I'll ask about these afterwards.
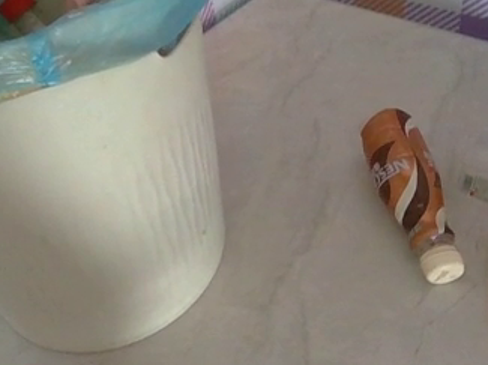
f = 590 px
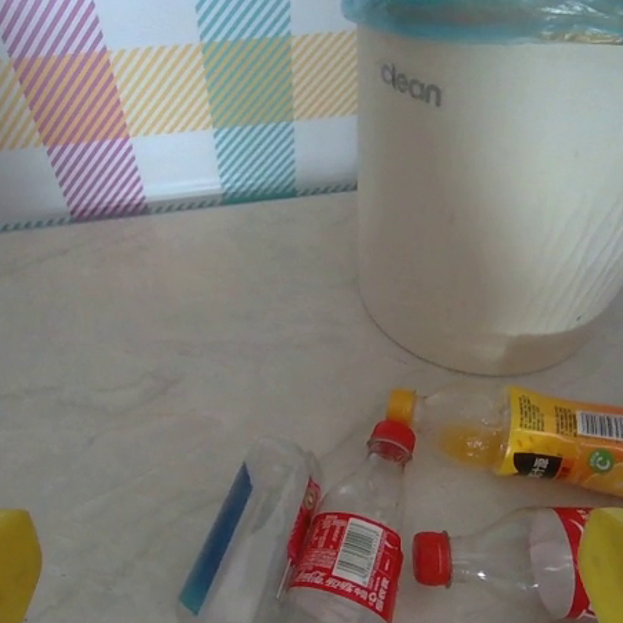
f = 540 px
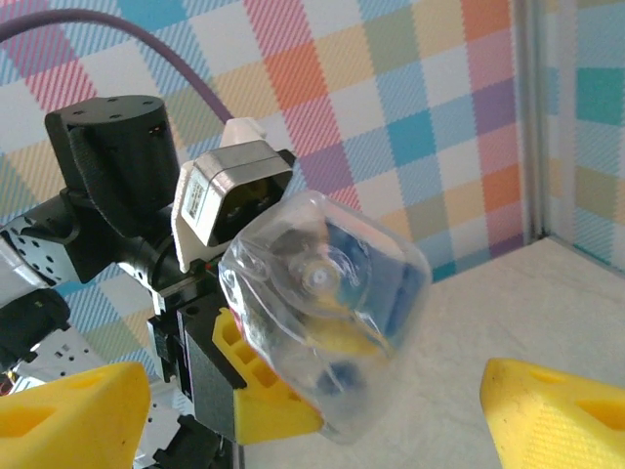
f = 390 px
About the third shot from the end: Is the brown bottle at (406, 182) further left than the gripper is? no
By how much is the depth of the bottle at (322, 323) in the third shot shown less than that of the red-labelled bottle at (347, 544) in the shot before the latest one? 18.6 cm
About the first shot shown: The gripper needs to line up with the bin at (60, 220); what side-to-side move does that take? 10.7 cm left
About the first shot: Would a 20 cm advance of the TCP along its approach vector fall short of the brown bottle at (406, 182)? yes
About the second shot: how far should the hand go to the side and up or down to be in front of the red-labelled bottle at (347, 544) 2.3 cm right / 16.4 cm down
